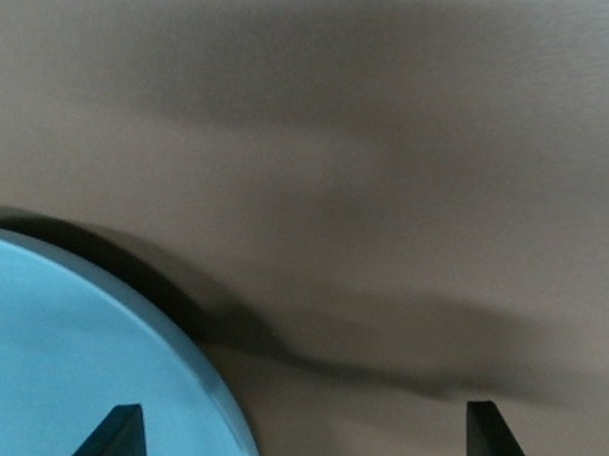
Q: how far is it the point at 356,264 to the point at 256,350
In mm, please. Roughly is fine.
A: Approximately 48 mm.
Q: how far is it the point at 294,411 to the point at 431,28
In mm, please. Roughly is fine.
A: Approximately 132 mm.
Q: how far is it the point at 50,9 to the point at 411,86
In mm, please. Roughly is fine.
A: Approximately 105 mm.
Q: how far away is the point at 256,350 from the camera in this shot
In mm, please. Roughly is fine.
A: Approximately 185 mm.
